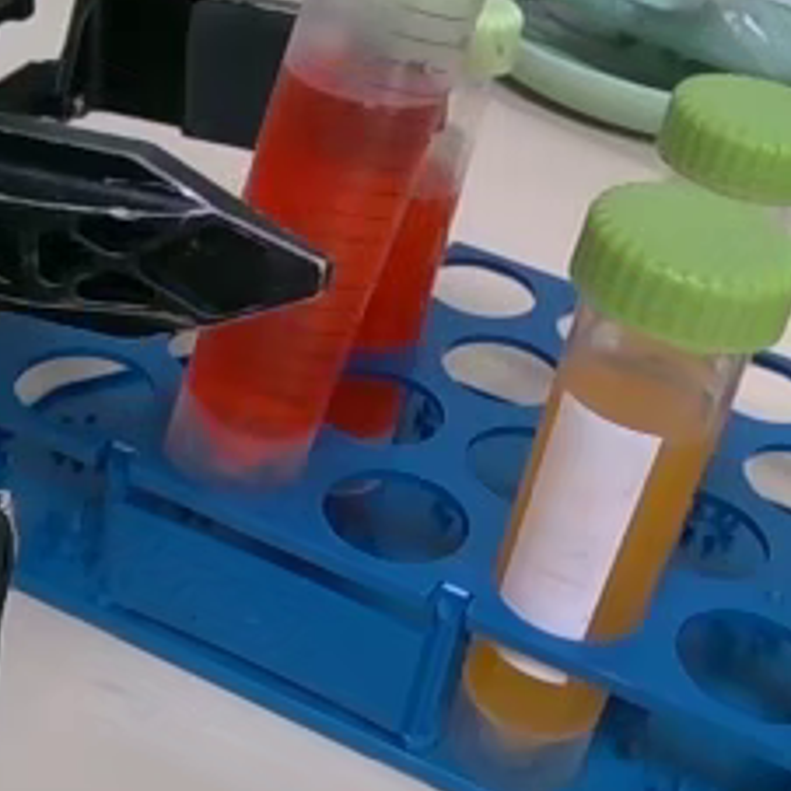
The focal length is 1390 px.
The distance from the camera to the green cap seen at x=694, y=267 is 0.20 m.
